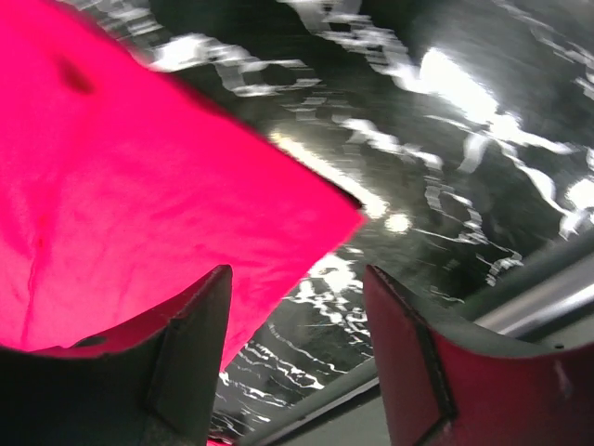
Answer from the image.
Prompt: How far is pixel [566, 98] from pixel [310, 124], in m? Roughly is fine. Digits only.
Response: 0.12

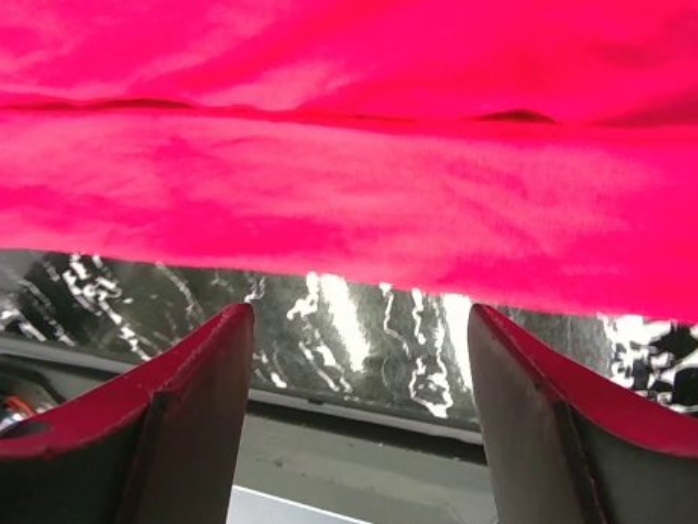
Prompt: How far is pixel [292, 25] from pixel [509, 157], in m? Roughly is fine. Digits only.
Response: 0.08

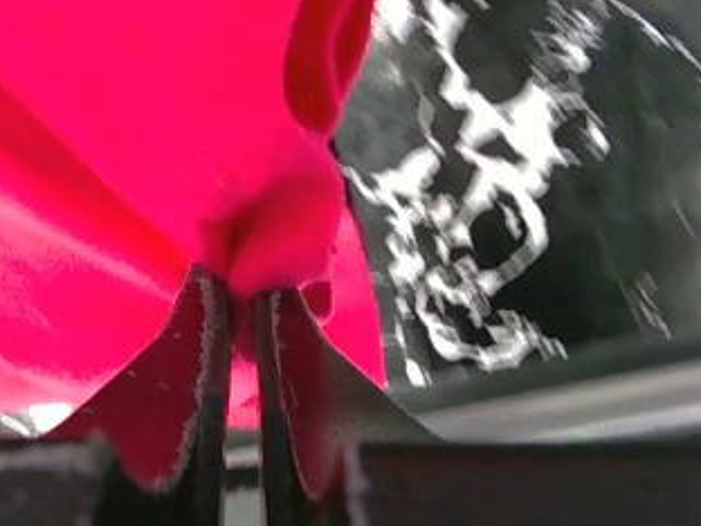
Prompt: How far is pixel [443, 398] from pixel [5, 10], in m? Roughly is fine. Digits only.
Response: 0.21

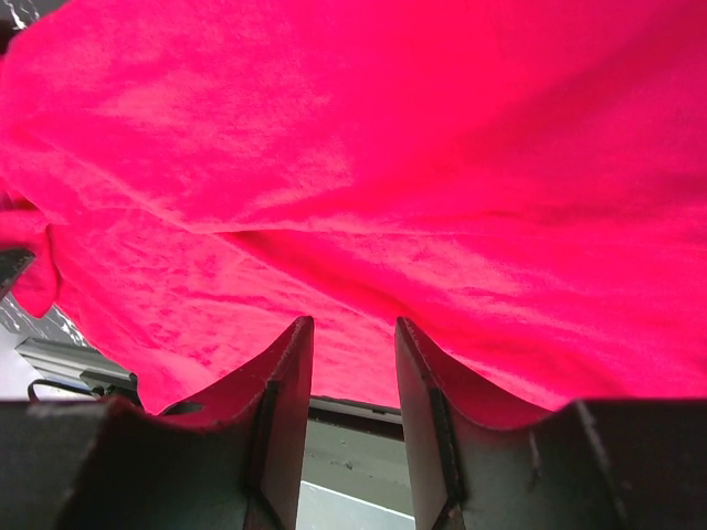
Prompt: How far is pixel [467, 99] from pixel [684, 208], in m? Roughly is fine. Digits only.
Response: 0.08

